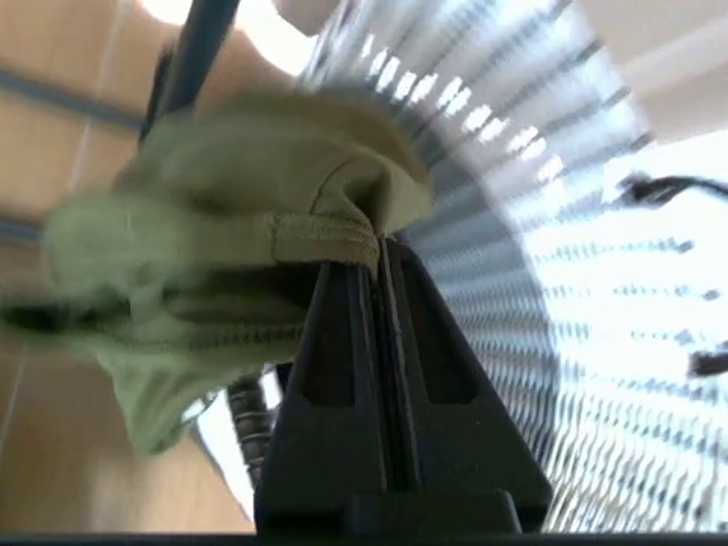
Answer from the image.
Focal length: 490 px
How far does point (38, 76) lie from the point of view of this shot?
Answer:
It's 0.468 m away.
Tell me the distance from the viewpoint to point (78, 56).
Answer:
Point (78, 56) sits about 0.486 m away.
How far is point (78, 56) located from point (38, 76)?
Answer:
Roughly 0.044 m.
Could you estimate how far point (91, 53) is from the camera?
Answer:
The depth is 0.492 m.
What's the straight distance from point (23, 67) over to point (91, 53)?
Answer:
Approximately 0.066 m.
